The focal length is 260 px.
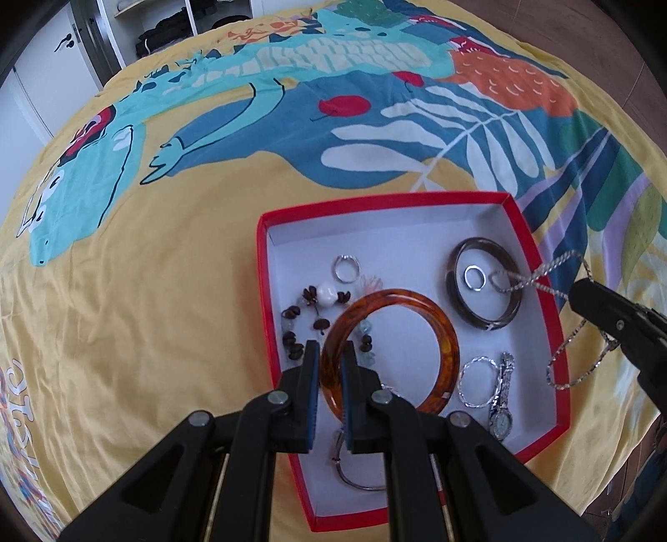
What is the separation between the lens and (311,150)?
0.721 feet

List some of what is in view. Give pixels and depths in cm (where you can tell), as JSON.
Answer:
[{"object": "silver chain", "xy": [530, 279]}, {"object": "amber bangle", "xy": [417, 304]}, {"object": "dark bangle", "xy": [486, 284]}, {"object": "silver bracelet", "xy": [477, 384]}, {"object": "silver watch", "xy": [502, 405], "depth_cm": 14.8}]

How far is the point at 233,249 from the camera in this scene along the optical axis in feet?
0.621

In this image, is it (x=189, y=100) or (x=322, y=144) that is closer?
(x=322, y=144)

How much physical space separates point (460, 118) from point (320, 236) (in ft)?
0.838

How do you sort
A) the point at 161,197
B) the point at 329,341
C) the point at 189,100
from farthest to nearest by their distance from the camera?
1. the point at 189,100
2. the point at 161,197
3. the point at 329,341

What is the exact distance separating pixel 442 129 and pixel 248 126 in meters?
0.220

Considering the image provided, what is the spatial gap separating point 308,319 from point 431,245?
112 mm

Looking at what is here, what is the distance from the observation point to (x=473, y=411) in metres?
0.151

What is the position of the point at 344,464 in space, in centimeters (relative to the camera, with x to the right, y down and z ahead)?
(1.0, 12.3, 14.1)

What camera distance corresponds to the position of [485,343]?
0.167 m

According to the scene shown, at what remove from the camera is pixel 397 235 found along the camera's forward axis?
0.636 ft

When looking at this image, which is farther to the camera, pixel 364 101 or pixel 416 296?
pixel 364 101

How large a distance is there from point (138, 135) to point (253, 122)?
21.7 cm

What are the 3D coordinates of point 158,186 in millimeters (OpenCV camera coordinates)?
(-185, -101, 217)

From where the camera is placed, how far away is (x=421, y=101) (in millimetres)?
262

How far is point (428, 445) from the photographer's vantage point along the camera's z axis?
6.3 centimetres

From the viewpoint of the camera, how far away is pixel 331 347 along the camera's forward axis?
116mm
